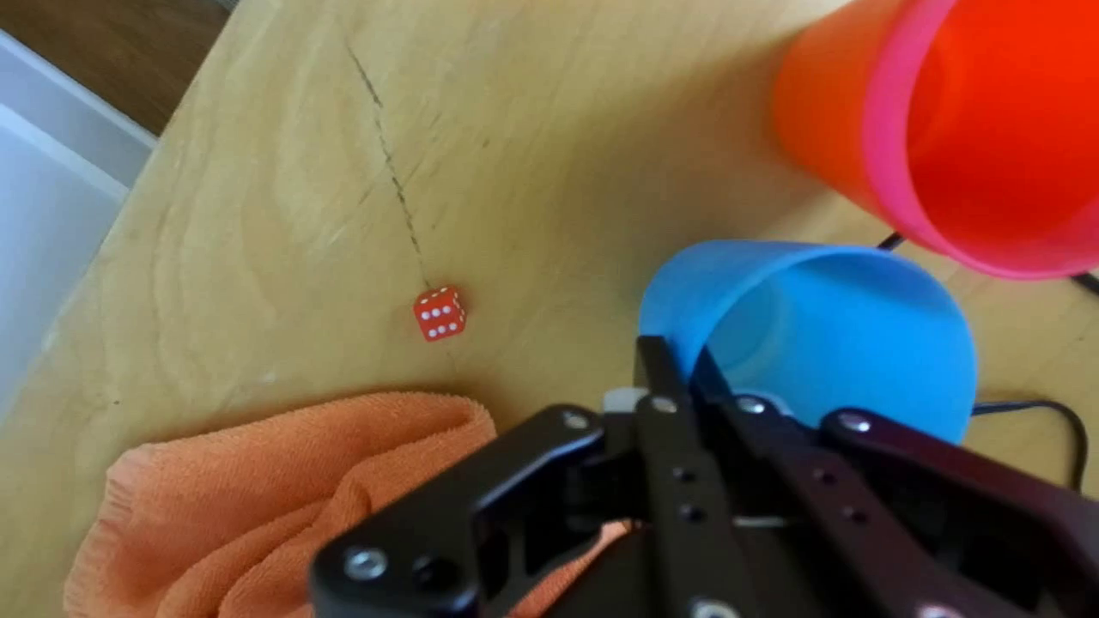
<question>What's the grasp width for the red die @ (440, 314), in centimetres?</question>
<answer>1.8 cm.</answer>
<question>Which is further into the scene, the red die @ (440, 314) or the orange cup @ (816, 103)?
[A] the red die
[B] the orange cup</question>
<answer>[A]</answer>
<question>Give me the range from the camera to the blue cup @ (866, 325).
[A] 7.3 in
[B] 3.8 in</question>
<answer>[A]</answer>
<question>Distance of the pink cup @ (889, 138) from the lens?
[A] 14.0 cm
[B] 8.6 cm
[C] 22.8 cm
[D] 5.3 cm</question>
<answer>[A]</answer>
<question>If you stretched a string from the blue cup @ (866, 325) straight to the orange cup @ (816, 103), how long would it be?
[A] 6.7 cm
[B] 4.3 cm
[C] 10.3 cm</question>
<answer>[A]</answer>
